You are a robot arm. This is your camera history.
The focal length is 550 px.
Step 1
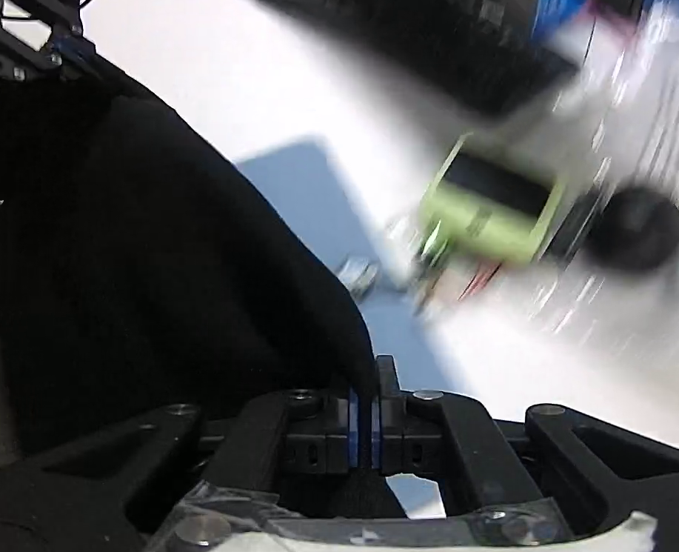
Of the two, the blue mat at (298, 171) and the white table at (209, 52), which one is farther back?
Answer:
the white table
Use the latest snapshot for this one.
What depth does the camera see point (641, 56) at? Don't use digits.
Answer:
forty centimetres
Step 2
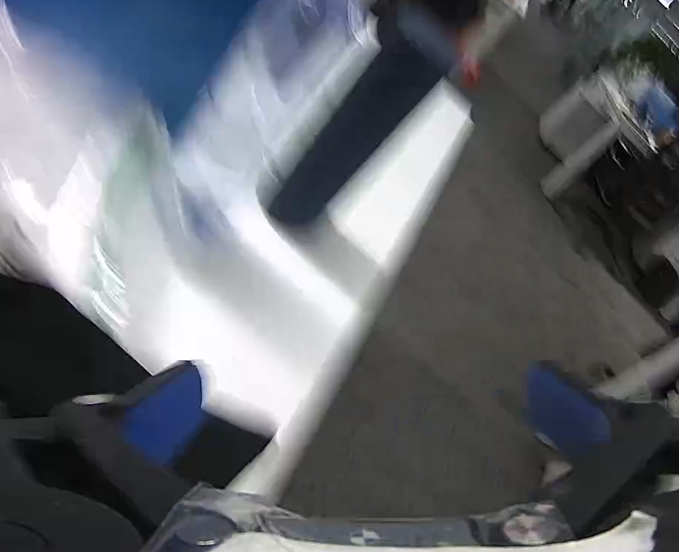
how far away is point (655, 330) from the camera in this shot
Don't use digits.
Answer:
two hundred eighty-two centimetres
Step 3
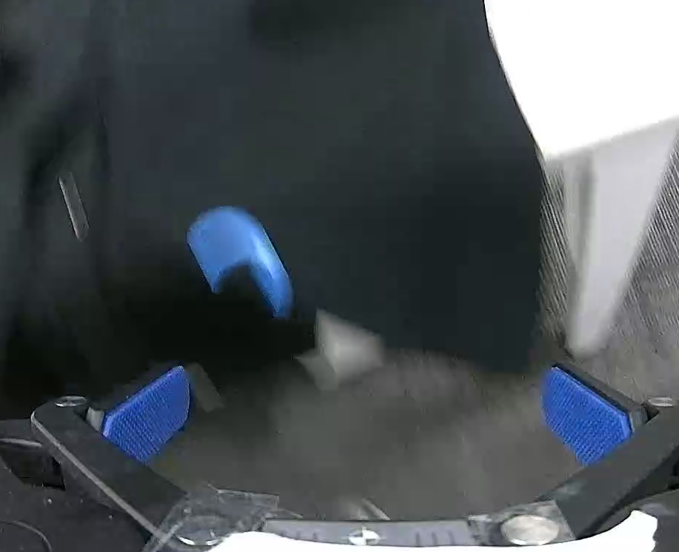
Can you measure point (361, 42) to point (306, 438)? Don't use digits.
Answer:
eighty-four centimetres
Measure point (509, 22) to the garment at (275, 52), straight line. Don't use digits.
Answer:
eleven centimetres
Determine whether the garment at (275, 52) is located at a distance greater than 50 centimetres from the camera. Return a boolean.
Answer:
false
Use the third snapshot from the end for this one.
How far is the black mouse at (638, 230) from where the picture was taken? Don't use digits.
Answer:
thirty-five centimetres
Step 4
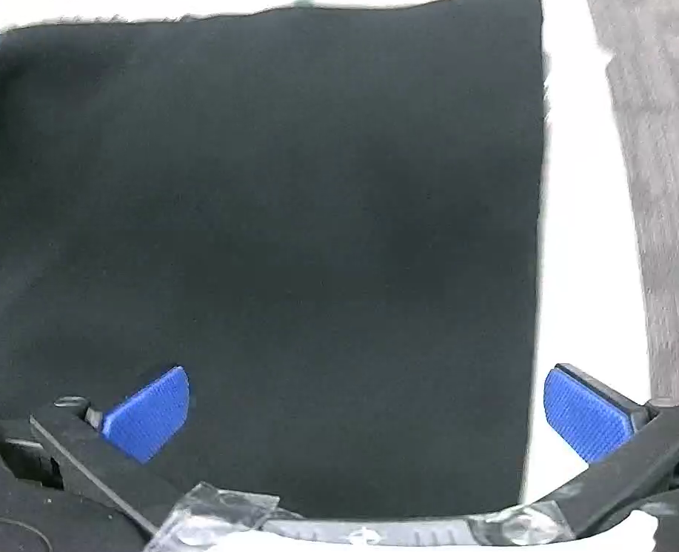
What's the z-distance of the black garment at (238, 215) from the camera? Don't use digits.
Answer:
twenty-two centimetres
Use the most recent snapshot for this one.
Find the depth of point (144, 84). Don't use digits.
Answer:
twenty-six centimetres
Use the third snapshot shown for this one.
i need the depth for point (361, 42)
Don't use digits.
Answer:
twenty-three centimetres
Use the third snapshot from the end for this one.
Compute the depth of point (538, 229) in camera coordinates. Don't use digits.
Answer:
two hundred sixty-six centimetres
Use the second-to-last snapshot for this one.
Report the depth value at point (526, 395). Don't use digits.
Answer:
eighty-four centimetres
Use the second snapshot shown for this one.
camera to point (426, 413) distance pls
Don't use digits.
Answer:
one hundred fifty-six centimetres
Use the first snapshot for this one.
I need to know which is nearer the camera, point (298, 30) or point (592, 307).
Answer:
point (592, 307)
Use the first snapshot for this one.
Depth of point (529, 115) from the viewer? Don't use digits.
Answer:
forty-five centimetres
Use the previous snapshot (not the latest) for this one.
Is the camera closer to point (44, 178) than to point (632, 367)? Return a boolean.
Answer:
true
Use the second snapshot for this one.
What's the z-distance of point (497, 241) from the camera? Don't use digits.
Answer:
two hundred thirty-five centimetres
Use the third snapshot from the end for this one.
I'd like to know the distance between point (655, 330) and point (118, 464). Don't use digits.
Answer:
three hundred thirty-three centimetres
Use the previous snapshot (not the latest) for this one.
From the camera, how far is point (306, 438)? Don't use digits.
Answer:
ninety-six centimetres
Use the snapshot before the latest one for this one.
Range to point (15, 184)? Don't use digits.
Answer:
twenty-eight centimetres
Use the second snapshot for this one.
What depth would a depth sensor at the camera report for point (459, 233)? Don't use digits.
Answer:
two hundred twenty-two centimetres
